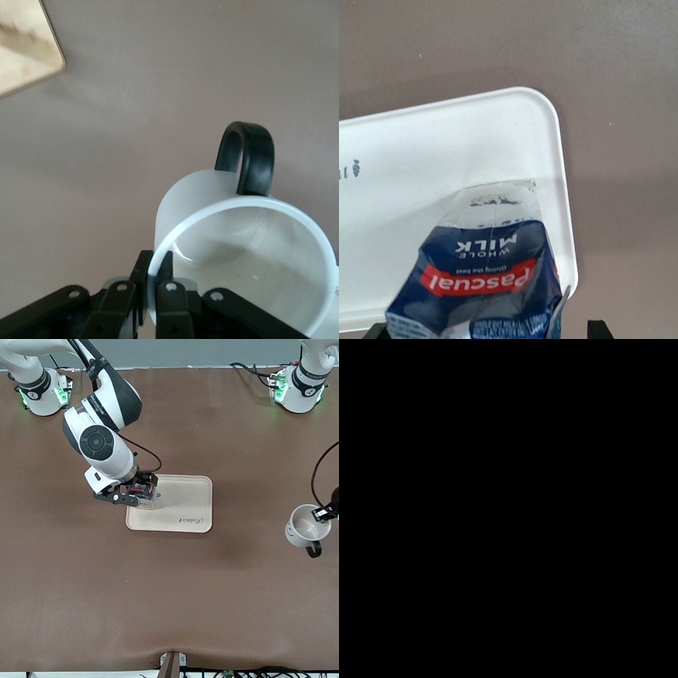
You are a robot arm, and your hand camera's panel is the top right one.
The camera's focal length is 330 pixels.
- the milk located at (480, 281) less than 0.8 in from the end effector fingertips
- No.
